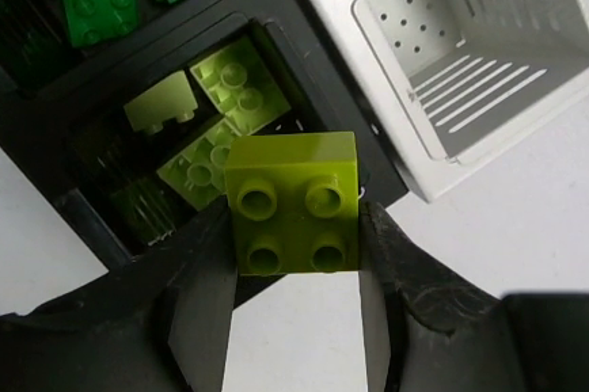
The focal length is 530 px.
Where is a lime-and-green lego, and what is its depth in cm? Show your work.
Location: (291, 183)
Opposite edges: (290, 134), (295, 271)
Apparent span = √((295 − 290)² + (271 − 134)²) = 137 px
Physical span ≈ 3.5 cm
Distance from the camera = focal length × physical span ÷ apparent span = 530 × 3.5 ÷ 137 = 13.5 cm
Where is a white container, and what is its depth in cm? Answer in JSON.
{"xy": [474, 18], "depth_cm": 28.6}
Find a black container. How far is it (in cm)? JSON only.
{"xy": [49, 98], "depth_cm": 16.6}
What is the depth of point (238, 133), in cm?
25.6
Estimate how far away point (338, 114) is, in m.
0.190
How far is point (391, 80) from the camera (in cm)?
19.1
